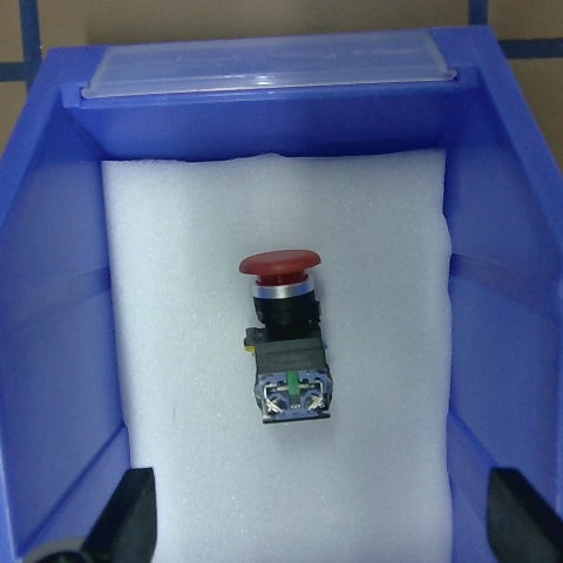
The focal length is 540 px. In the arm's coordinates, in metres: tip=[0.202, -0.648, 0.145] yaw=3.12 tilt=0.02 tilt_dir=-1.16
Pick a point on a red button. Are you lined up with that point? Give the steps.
Red button: pixel (285, 340)
Spot straight below the gripper: (315, 388)
Gap right in the image ≈ -0.013 m
Gap up in the image ≈ 0.023 m
Image right, in the arm's axes = (cos(yaw), sin(yaw)) = (cos(3.12), sin(3.12)) = (-1.000, 0.022)
Image up, in the arm's axes = (-sin(yaw), cos(yaw)) = (-0.022, -1.000)
Move = gap right * image right + gap up * image up = -0.013 * (-1.000, 0.022) + 0.023 * (-0.022, -1.000) = (0.012, -0.023) m
Goal = tip + move = (0.202, -0.648) + (0.012, -0.023) = (0.214, -0.671) m
Distance to move = sqrt(0.012^2 + (-0.023)^2) = 0.026 m
Lined up (within 0.02 m)? 0.026 >= 0.02, so no
